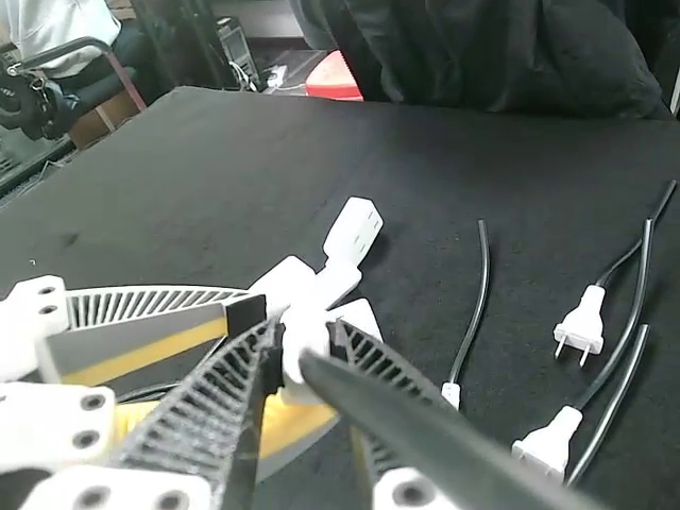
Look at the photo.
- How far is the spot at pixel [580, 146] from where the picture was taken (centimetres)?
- ~34.9 centimeters
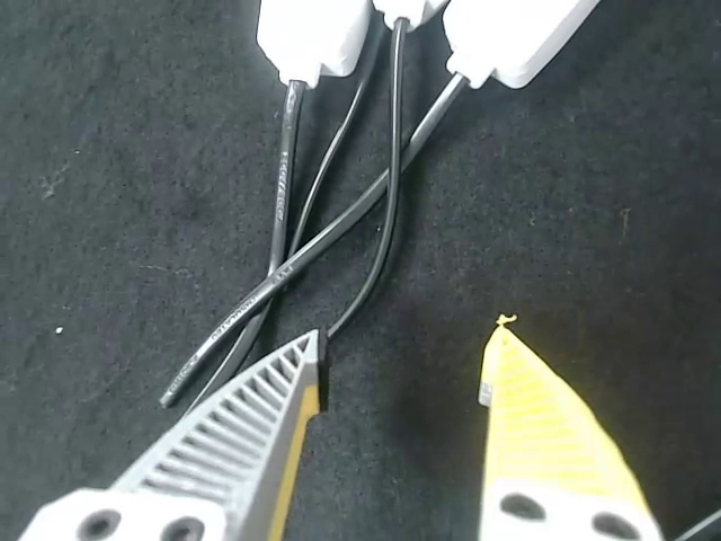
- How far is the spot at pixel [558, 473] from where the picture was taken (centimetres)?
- ~8.4 centimeters
